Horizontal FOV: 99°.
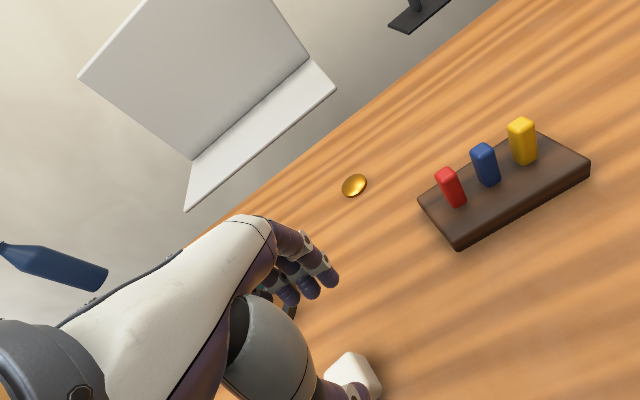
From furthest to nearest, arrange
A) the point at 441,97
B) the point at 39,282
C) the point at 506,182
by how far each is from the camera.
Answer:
1. the point at 39,282
2. the point at 441,97
3. the point at 506,182

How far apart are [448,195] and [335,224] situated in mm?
167

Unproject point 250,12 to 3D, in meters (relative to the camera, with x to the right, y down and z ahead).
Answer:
(-0.156, -0.420, 0.619)

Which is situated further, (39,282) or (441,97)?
(39,282)

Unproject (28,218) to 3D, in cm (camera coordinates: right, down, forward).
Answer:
(-135.5, 8.6, 128.4)

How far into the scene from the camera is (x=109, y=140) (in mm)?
1153

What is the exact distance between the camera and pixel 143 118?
705 millimetres

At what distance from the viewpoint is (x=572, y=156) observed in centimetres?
23.6

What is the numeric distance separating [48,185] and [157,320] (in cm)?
162.3

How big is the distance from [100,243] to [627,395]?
1.878 metres

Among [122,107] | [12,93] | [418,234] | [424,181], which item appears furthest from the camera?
[12,93]

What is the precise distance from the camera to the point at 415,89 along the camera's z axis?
1.462 ft

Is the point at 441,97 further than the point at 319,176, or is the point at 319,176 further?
the point at 319,176

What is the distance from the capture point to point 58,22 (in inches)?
35.07

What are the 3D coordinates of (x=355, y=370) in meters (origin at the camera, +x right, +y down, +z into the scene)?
(0.030, 0.143, 0.232)

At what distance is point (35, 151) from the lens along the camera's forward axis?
111.3 cm

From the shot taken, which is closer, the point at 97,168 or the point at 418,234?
the point at 418,234

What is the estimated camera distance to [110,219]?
1.390 meters

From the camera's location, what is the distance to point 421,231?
30.4cm

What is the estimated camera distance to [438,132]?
36.8cm

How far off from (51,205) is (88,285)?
81.5cm

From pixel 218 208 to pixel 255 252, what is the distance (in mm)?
1488

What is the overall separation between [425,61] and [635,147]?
318 millimetres
